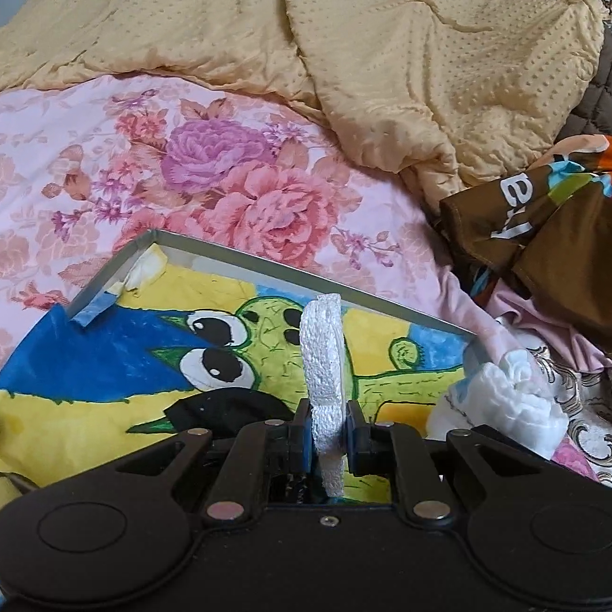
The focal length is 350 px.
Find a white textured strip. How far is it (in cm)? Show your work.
Position in the image: (322, 351)
Edges: (308, 398), (345, 394)
Apparent size = √((345 - 308)² + (398 - 394)²) = 37 px
Real size ≈ 1.3 cm
Distance = focal length × real size / apparent size = 350 × 1.3 / 37 = 12.3 cm
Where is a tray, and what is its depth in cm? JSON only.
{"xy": [250, 261], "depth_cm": 31.9}
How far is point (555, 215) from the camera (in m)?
0.388
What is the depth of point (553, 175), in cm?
42.4
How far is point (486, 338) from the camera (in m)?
0.351
